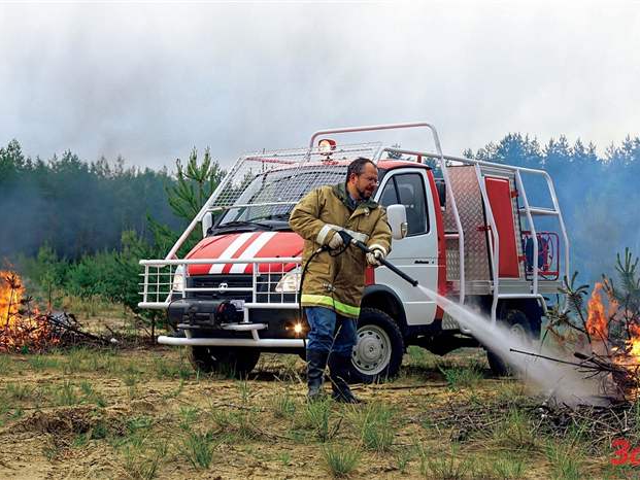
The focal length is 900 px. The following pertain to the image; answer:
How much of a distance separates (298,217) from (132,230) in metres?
7.21

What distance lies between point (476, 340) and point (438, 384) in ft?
4.83

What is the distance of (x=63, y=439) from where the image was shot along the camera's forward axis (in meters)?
5.56

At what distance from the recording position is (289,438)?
5.67 metres

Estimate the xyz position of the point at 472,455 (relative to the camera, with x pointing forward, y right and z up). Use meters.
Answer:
(5.22, 0.88, -1.25)

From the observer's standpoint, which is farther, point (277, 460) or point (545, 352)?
point (545, 352)

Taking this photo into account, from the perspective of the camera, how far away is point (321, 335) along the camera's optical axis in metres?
7.08

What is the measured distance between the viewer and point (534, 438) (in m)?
5.49

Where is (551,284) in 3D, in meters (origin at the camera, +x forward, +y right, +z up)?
(11.25, 2.90, -0.56)

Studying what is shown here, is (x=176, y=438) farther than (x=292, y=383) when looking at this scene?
No

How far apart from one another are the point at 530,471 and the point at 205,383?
4.11m

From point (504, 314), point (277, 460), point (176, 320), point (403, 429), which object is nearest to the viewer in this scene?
point (277, 460)

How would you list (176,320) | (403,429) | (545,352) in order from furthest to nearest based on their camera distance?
(176,320) → (545,352) → (403,429)

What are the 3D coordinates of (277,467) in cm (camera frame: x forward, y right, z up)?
(500, -23, -125)

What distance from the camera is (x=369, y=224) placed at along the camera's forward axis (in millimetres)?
7281

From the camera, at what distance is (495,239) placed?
391 inches

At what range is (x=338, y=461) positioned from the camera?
4.82m

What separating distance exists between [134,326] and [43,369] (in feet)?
14.3

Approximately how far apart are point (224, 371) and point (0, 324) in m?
4.28

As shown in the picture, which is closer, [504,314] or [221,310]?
[221,310]

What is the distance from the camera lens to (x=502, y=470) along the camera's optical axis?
4.74 meters

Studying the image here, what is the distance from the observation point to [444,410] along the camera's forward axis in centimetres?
643

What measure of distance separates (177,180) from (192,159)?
39 cm
